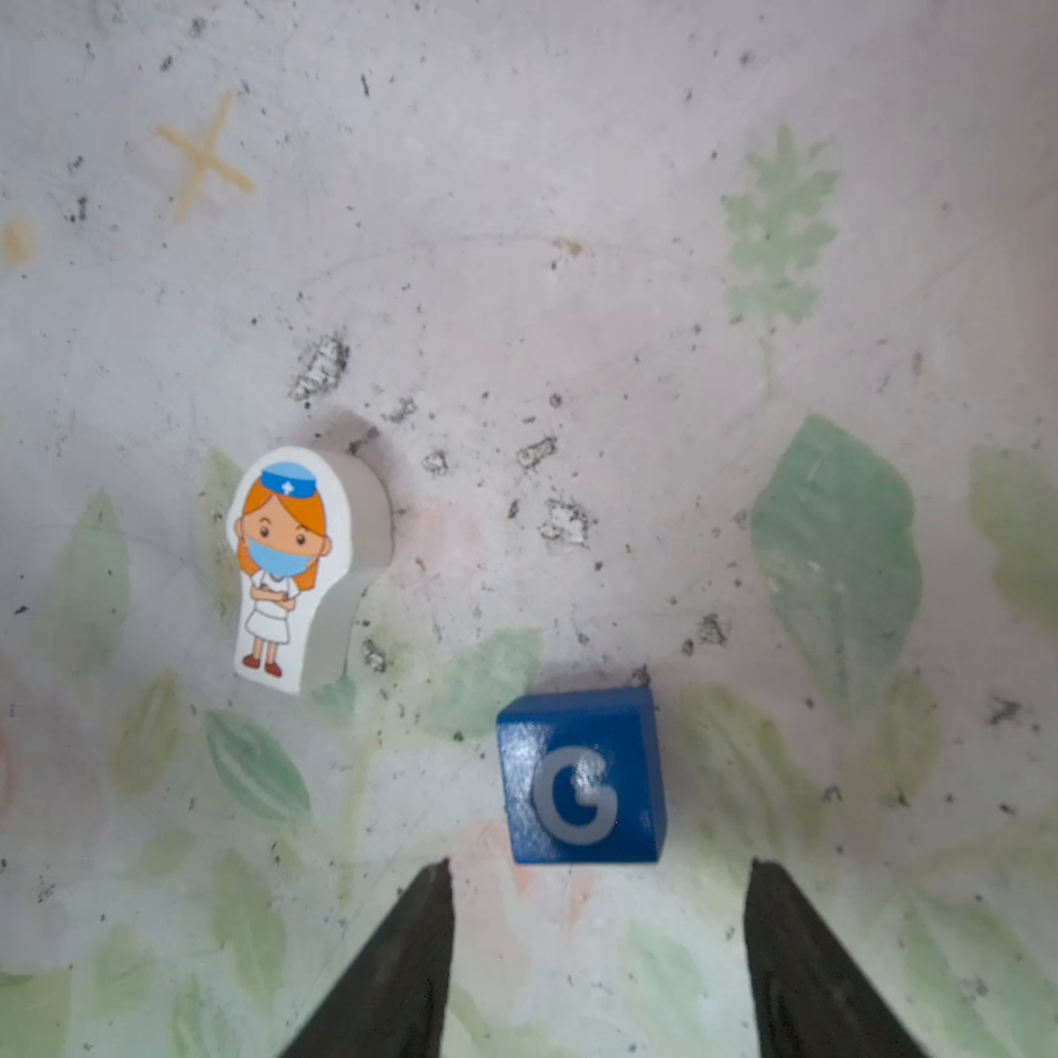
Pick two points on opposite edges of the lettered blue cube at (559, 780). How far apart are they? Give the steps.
Physical size ≈ 3.1 cm
Edge pixels: (503, 785), (660, 773)
Size in the image = √((660 − 503)² + (785 − 773)²) = 157 px
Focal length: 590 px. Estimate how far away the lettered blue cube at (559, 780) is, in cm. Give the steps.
Distance = focal length × physical size / size in the image = 590 × 3.1 / 157 = 11.6 cm
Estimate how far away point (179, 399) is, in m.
0.152
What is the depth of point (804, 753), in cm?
12.0
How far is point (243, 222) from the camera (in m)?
0.145
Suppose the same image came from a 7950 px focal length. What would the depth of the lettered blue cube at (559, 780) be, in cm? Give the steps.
Distance = focal length × physical size / size in the image = 7950 × 3.1 / 157 = 157.0 cm
